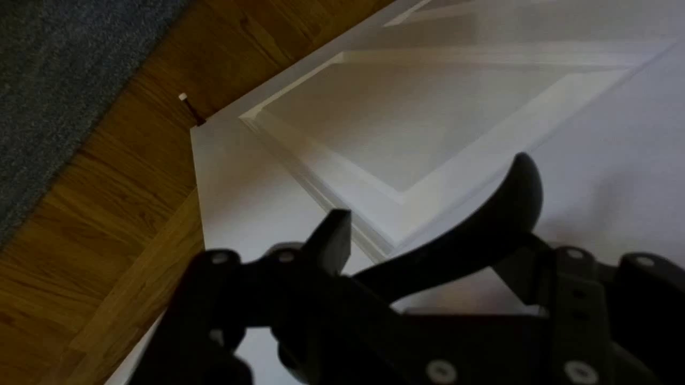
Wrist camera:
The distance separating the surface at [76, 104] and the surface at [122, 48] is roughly 15.6 centimeters.
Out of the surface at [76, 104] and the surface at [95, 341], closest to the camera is the surface at [76, 104].
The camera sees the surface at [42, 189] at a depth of 87.4 centimeters.
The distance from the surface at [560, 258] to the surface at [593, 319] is 4.4 centimeters.
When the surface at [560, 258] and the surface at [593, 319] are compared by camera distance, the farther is the surface at [560, 258].
